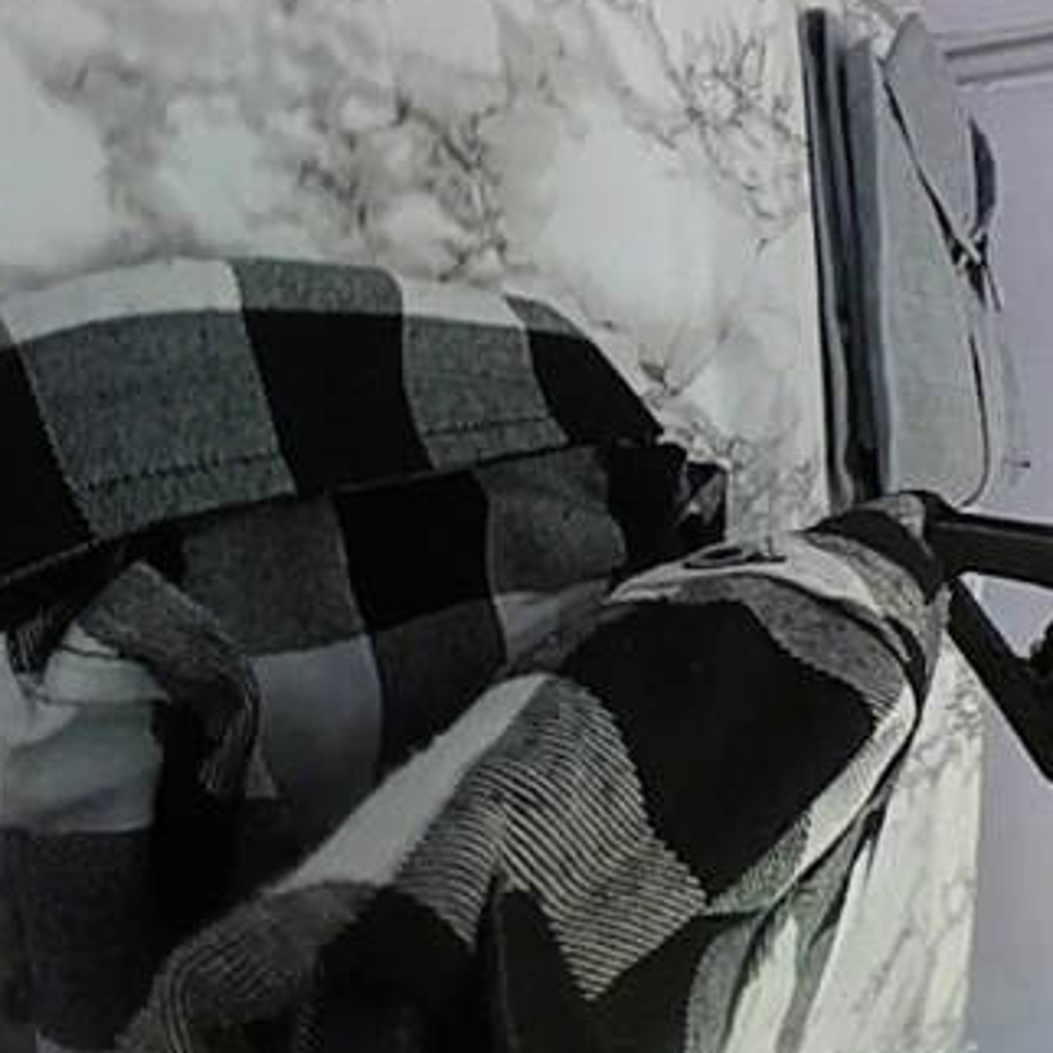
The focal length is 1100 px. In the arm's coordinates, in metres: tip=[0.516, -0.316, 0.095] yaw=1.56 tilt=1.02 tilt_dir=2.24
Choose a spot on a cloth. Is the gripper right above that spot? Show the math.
Cloth: at (351, 897)
Going straight down, the gripper lands at: (82, 815)
Offset right in the image ≈ -0.014 m (measured in the arm's xy plane; from this camera angle, the point appears right of the landing spot)
Offset up in the image ≈ 0.009 m (measured in the arm's xy plane; from this camera angle, the point appears below the landing spot)
Image right, in the arm's axes = (cos(yaw), sin(yaw)) = (cos(1.56), sin(1.56)) = (0.011, 1.000)
Image up, in the arm's axes = (-sin(yaw), cos(yaw)) = (-1.000, 0.011)
Move = offset right × image right + offset up × image up = -0.014 × (0.011, 1.000) + 0.009 × (-1.000, 0.011) = (-0.009, -0.014) m
Target = tip + move = (0.516, -0.316) + (-0.009, -0.014) = (0.507, -0.330) m
Length of the move = √((-0.009)² + (-0.014)²) = 0.017 m
Lined up (within 0.02 m)? 0.017 < 0.02, so yes
